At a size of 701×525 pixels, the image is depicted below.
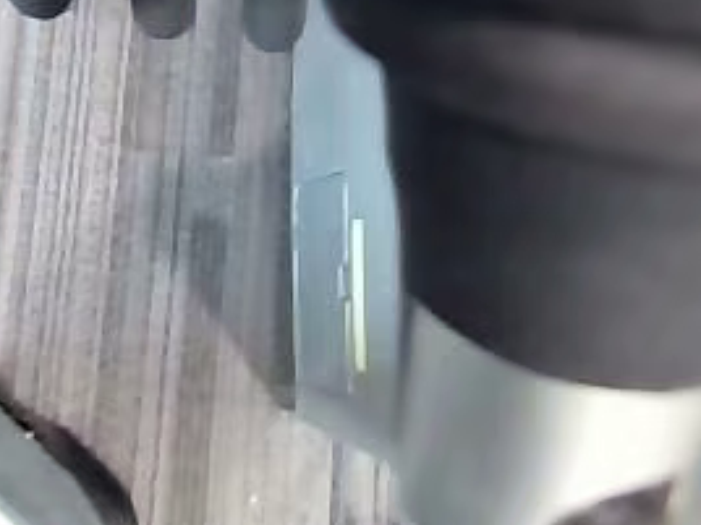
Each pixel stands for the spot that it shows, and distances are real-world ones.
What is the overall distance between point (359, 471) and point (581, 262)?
2.063 ft

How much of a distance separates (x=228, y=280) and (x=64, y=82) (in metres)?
0.20

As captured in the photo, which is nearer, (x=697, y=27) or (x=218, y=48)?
(x=697, y=27)

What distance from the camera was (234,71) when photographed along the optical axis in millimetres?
619

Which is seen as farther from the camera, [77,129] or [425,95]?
[77,129]

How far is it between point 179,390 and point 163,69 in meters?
0.25

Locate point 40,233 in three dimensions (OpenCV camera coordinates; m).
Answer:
(-0.233, -0.021, 0.572)

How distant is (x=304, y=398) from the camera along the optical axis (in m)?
0.65

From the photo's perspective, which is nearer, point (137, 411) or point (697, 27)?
point (697, 27)

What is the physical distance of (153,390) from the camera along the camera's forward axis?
1.991 ft

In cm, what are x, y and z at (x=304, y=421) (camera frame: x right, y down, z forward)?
(-4.0, 12.6, 65.2)

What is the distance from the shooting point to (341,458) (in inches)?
26.17

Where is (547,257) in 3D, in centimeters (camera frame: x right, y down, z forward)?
(1.5, -0.1, 6.5)

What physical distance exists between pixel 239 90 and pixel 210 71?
0.090 ft

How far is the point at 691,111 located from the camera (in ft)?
0.18

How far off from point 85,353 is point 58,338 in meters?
0.02

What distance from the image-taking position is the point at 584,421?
74mm

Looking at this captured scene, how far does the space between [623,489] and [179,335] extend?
557 millimetres

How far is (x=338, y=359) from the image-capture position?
63.7 cm

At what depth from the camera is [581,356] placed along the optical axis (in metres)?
0.07

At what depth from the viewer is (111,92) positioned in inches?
23.08
